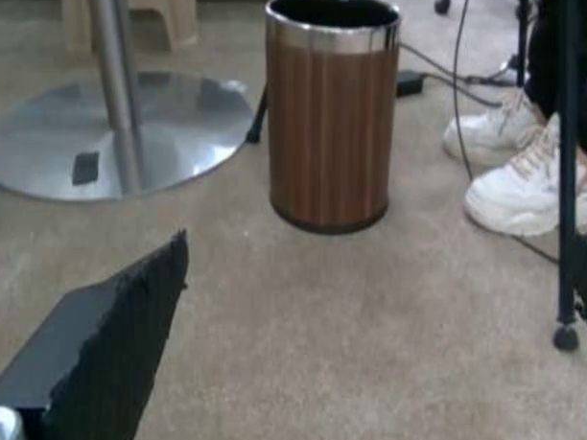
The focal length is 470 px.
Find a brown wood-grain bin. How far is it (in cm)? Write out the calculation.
Location: (330, 110)
Edges: (266, 110), (393, 113)
Span in pixels = sqrt((393 - 266)^2 + (113 - 110)^2) = 127 px
True span: about 21.1 cm
Distance = focal length * true span / span in pixels = 470 * 21.1 / 127 = 78.1 cm
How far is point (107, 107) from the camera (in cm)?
104.1
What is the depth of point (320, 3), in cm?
84.9
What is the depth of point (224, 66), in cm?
141.4
